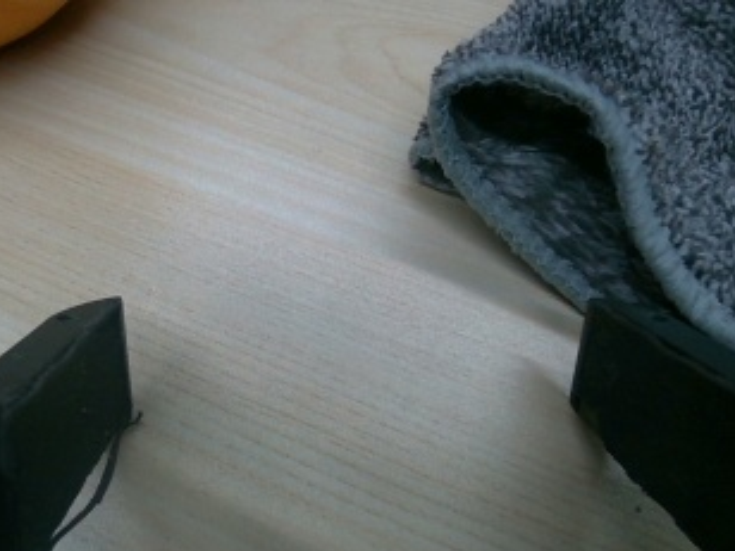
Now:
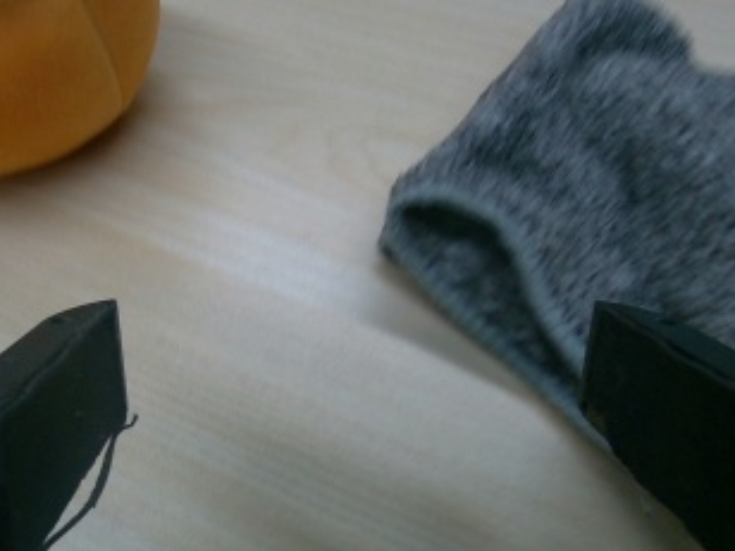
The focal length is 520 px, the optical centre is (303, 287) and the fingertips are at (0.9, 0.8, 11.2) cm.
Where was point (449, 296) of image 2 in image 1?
[509, 219]
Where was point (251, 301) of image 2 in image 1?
[246, 231]
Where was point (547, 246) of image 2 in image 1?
[653, 144]
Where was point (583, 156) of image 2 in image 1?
[677, 41]
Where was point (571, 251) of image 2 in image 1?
[673, 157]
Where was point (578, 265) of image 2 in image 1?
[680, 178]
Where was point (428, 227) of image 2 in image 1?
[480, 129]
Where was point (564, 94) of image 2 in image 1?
out of view
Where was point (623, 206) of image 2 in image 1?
out of view
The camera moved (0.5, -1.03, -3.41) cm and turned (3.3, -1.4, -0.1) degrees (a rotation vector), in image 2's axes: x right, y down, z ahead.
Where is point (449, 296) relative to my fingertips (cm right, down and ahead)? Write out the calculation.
In image 1: (509, 219)
Lens distortion: small
Corrected for the turn = (509, 219) rotated by (-3.3, 1.4, 0.1) degrees = (523, 249)
Shift in x = 523 − 449 = 74 px
Pixels from centre = 523 − 303 = 220 px
Depth = (focal length × move right − pixels from centre × move ahead) ÷ shift = (520 × 0.5 − 220 × (-3.41)) ÷ 74 = (260 − (-750.2)) ÷ 74 = 1010.2 ÷ 74 = 13.7 cm
Right of the camera = (x − centre x) × depth ÷ focal length = (449 − 303) × 13.7 ÷ 520 = 3.8 cm
Down from the camera = (y − centre y) × depth ÷ focal length = (296 − 287) × 13.7 ÷ 520 = 0.2 cm
Offset = (right, down, depth) − fingertips = (3.8, 0.2, 13.7) − (0.9, 0.8, 11.2) = (2.9, -0.6, 2.5) cm
Between the fingers? no
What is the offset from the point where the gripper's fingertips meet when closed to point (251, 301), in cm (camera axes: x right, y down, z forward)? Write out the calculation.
In image 1: (246, 231)
Lens distortion: small
Corrected for the turn = (246, 231) rotated by (-3.3, 1.4, 0.1) degrees = (259, 261)
Shift in y = 261 − 301 = -40 px
Pixels from centre = 261 − 287 = -26 px
Depth = (focal length × move down − pixels from centre × move ahead) ÷ shift = (520 × (-1.03) − (-26) × (-3.41)) ÷ (-40) = (-535.6 − 88.66) ÷ (-40) = -624.26 ÷ (-40) = 15.6 cm
Right of the camera = (x − centre x) × depth ÷ focal length = (251 − 303) × 15.6 ÷ 520 = -1.6 cm
Down from the camera = (y − centre y) × depth ÷ focal length = (301 − 287) × 15.6 ÷ 520 = 0.4 cm
Offset = (right, down, depth) − fingertips = (-1.6, 0.4, 15.6) − (0.9, 0.8, 11.2) = (-2.5, -0.4, 4.4) cm
Between the fingers? no
